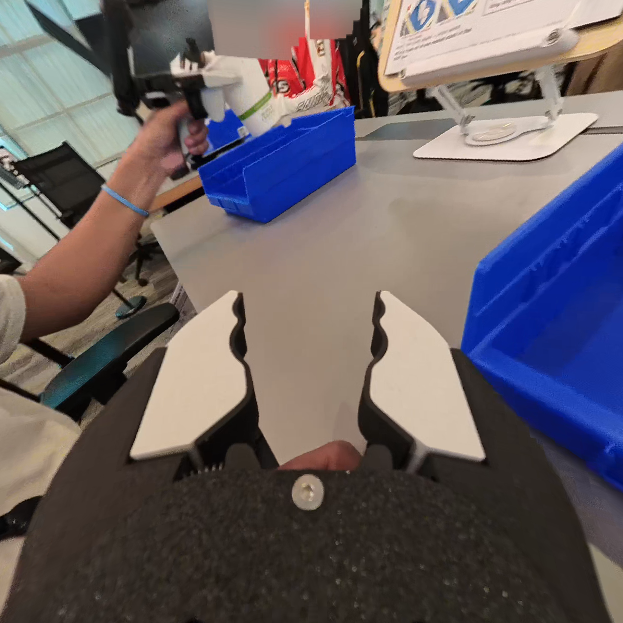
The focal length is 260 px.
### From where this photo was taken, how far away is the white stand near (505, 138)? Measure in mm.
423

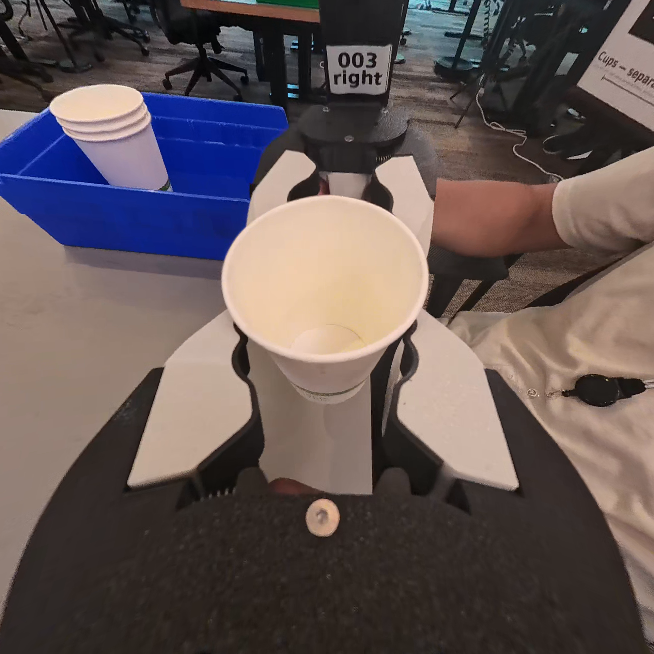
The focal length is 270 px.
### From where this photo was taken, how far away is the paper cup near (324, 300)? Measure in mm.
165

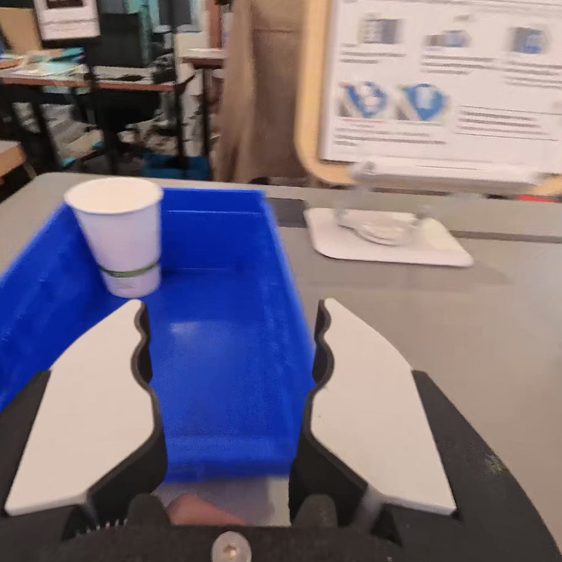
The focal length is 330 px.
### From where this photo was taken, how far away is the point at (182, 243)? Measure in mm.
410

